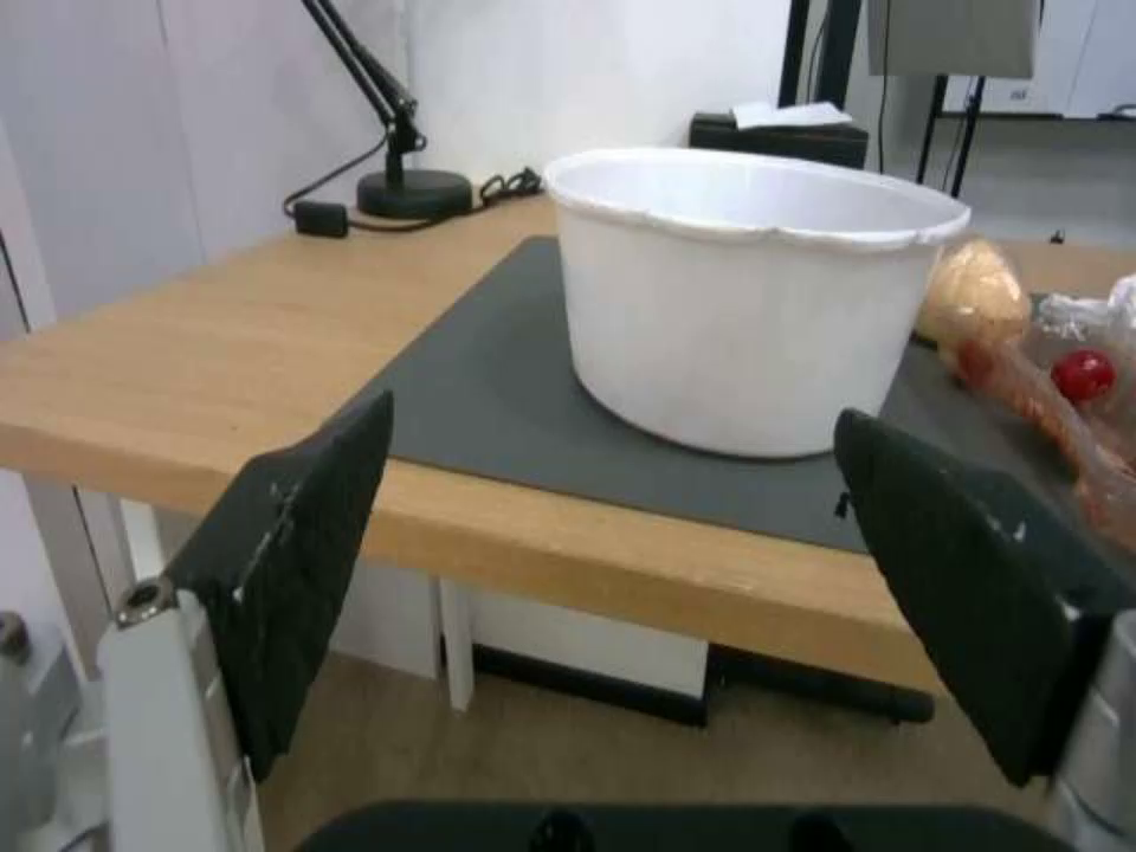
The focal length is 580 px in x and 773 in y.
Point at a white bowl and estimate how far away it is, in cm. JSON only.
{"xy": [743, 291], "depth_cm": 25.7}
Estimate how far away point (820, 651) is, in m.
0.237
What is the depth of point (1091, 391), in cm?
34.1
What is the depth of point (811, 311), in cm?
25.8
